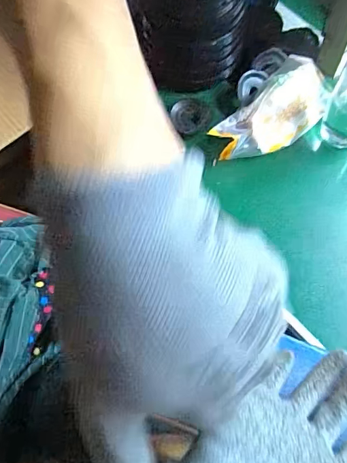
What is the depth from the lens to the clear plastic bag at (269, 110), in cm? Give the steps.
Opposite edges: (219, 160), (318, 69)
Actual span parallel to the image plane ≈ 18.9 cm
Apparent span = √((318 − 219)² + (160 − 69)²) = 134 px
Focal length ≈ 420 px
Depth = focal length × actual span ÷ apparent span = 420 × 18.9 ÷ 134 = 59.2 cm
